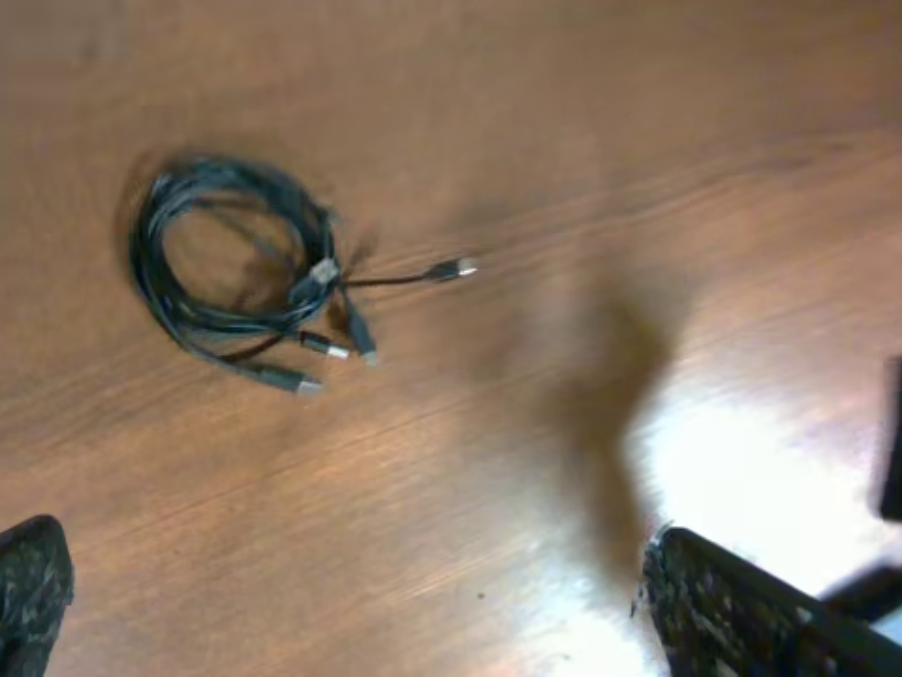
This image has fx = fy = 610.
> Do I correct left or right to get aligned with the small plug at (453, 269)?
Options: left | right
right
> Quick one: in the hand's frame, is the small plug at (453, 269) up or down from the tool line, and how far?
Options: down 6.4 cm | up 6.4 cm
down 6.4 cm
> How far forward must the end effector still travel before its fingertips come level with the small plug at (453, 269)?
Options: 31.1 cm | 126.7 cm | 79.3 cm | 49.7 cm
31.1 cm
